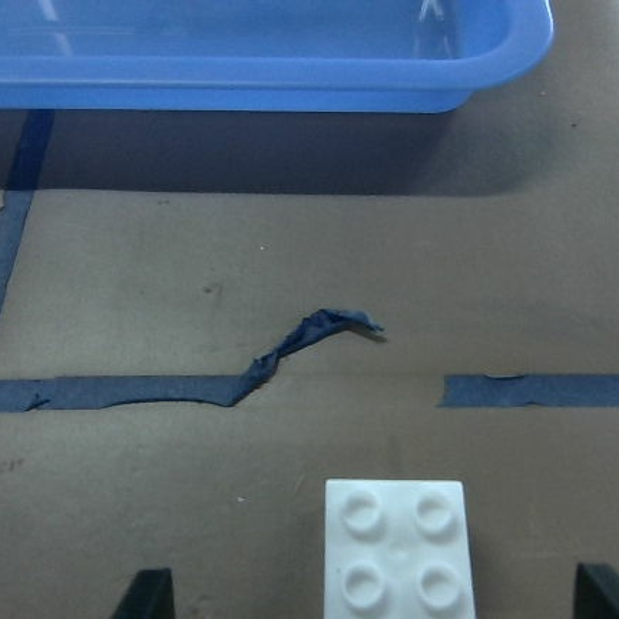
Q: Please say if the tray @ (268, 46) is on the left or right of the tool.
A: left
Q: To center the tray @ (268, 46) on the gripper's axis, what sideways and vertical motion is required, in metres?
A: left 0.033 m, up 0.162 m
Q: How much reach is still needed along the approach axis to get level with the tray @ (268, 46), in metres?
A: 0.119 m
